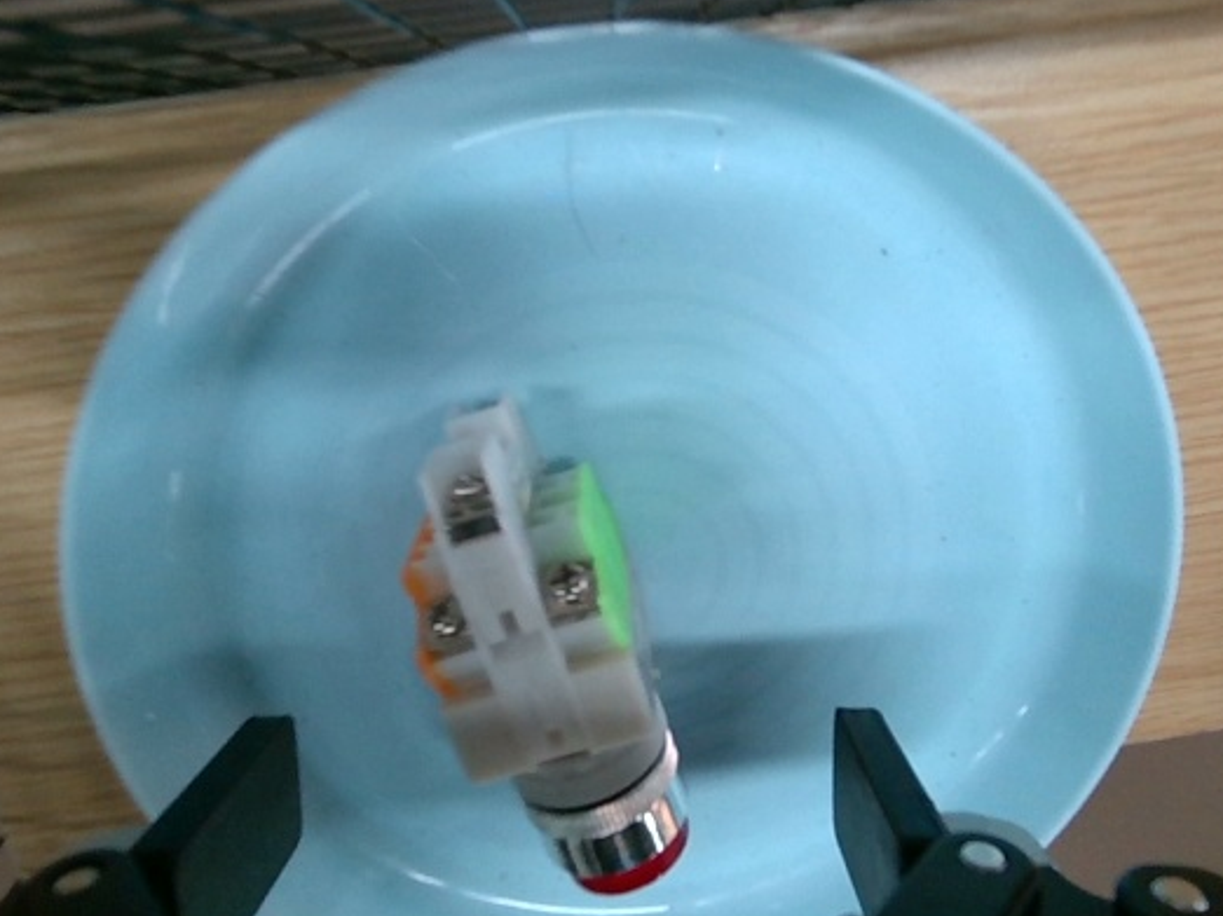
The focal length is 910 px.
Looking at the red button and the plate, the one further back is the plate.
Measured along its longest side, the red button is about 83 mm.
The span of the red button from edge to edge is 31 mm.
